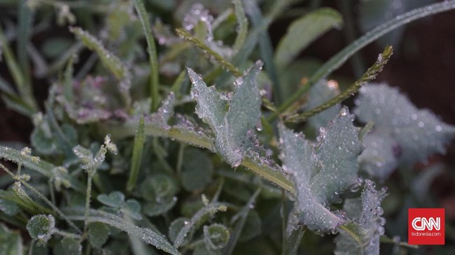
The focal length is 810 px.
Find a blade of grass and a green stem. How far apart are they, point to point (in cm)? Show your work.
Blade of grass: at (349, 90), depth ≈ 26.3 cm
Green stem: at (201, 143), depth ≈ 25.7 cm
Gap in the image plane ≈ 5.1 cm
Depth gap = 26.3 - 25.7 = 0.6 cm
Straight-line distance = sqrt(gap in the image plane^2 + depth gap^2) = sqrt(5.1^2 + 0.6^2) = 5.1 cm
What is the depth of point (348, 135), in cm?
24.3
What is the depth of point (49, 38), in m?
0.365
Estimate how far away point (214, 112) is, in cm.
24.2
